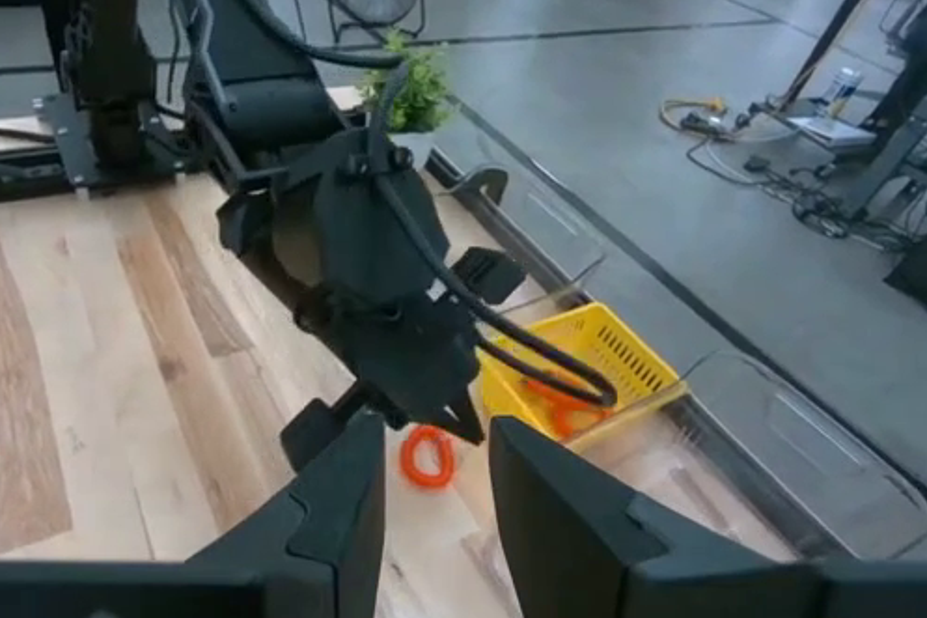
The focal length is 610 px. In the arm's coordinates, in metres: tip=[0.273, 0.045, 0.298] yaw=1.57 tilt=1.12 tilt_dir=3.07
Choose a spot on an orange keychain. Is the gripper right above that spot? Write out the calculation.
Orange keychain: at (429, 480)
Spot straight below the gripper: below the image
Gap right in the image ≈ 0.077 m
Gap up in the image ≈ 0.176 m
Image right, in the arm's axes = (cos(yaw), sin(yaw)) = (cos(1.57), sin(1.57)) = (0.001, 1.000)
Image up, in the arm's axes = (-sin(yaw), cos(yaw)) = (-1.000, 0.001)
Move = gap right · image right + gap up · image up = 0.077 · (0.001, 1.000) + 0.176 · (-1.000, 0.001) = (-0.176, 0.077) m
New position = tip + move = (0.273, 0.045) + (-0.176, 0.077) = (0.097, 0.122) m
Distance to move = √((-0.176)² + 0.077²) = 0.192 m
Lined up (within 0.02 m)? 0.192 ≥ 0.02, so no
